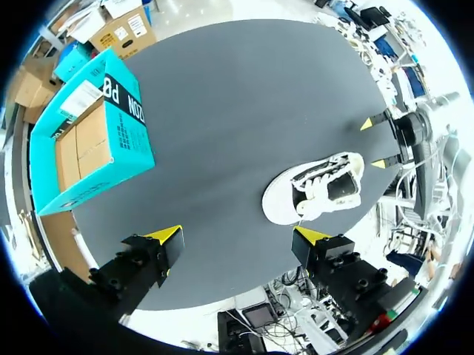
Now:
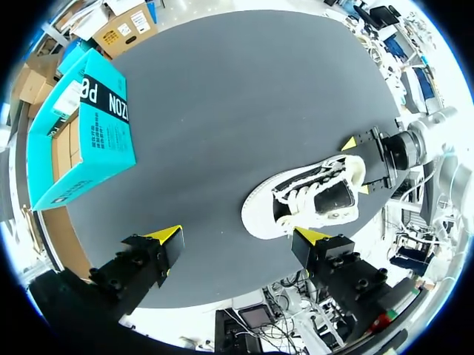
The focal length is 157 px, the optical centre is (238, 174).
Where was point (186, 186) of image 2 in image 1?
[206, 185]
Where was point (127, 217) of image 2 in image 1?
[144, 218]
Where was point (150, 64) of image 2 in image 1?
[164, 69]
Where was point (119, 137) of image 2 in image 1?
[140, 139]
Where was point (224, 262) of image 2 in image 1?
[241, 255]
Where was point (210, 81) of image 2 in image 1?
[225, 89]
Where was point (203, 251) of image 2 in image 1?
[222, 246]
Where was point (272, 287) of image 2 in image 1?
[273, 286]
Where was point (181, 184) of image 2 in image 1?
[201, 184]
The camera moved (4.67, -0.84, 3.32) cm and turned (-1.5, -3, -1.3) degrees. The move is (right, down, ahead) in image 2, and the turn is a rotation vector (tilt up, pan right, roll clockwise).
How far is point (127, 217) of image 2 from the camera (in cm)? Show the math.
Same point in image 1: (144, 218)
Lens distortion: too large to triangulate
Depth by eye ~ 25.9 cm
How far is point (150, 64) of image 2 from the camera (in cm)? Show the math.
Same point in image 1: (164, 69)
Lens distortion: too large to triangulate
Depth by eye ~ 25.6 cm
